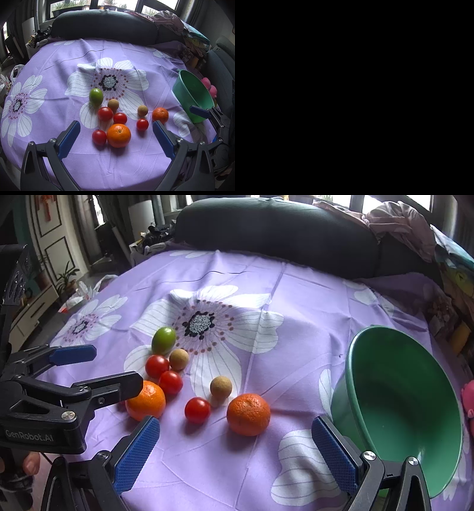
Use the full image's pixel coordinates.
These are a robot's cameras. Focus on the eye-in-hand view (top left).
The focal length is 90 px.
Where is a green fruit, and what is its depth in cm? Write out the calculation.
Position in the image: (96, 97)
Edges: (95, 108), (97, 88)
Span in the image = sqrt((97 - 95)**2 + (108 - 88)**2) = 20 px
Actual span ~ 4.6 cm
Depth = focal length * actual span / span in the image = 90 * 4.6 / 20 = 20.7 cm
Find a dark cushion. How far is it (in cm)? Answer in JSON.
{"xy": [103, 26], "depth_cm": 42.5}
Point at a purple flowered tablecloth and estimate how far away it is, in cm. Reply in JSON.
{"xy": [44, 62], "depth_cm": 25.9}
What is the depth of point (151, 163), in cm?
12.8
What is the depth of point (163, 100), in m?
0.226
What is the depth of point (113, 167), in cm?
11.6
